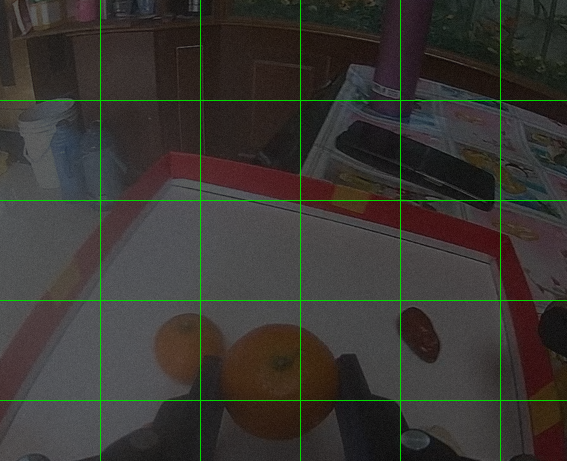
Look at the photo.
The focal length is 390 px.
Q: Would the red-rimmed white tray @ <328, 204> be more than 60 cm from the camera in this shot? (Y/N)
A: N
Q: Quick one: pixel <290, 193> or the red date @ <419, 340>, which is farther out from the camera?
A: pixel <290, 193>
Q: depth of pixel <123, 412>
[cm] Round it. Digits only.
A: 15
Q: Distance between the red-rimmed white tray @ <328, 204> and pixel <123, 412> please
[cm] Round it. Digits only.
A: 19
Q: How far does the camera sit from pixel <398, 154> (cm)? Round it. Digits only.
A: 38
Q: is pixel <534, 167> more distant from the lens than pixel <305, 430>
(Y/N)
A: Y
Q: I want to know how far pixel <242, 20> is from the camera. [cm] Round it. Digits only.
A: 127
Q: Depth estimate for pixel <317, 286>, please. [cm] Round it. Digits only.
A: 23
